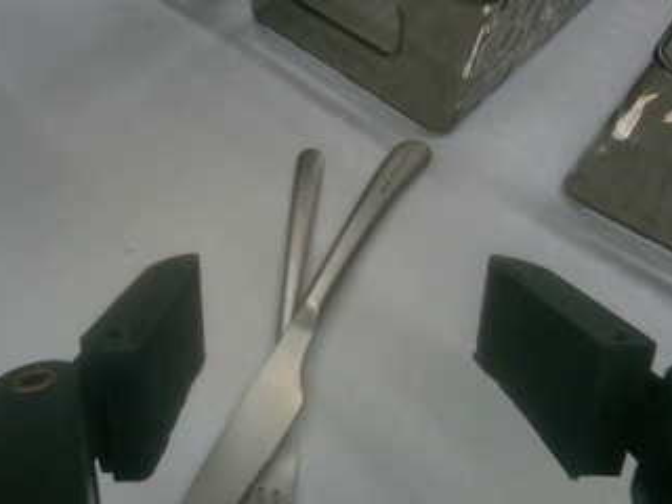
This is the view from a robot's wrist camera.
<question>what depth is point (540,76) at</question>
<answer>262 millimetres.</answer>
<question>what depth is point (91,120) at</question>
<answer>247 millimetres.</answer>
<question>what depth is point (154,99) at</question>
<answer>254 millimetres.</answer>
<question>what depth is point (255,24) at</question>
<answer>283 millimetres.</answer>
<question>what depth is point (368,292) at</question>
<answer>203 millimetres.</answer>
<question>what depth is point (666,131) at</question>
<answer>173 millimetres.</answer>
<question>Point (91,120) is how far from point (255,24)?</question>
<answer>117 millimetres.</answer>
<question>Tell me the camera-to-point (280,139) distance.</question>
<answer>242 millimetres.</answer>
